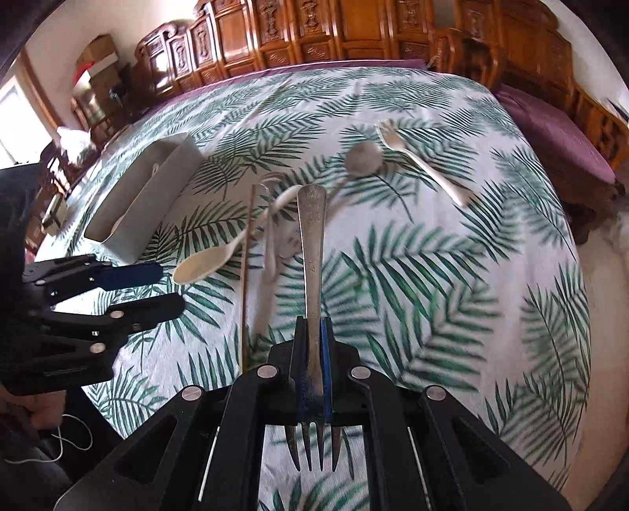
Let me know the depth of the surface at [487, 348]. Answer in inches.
5.4 in
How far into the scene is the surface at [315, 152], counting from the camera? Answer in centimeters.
27.7 cm
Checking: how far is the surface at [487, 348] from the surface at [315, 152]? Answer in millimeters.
275 mm
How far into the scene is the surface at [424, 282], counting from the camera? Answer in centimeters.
17.3 cm
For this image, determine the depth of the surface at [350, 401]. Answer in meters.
0.070 m
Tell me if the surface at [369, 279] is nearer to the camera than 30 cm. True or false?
true
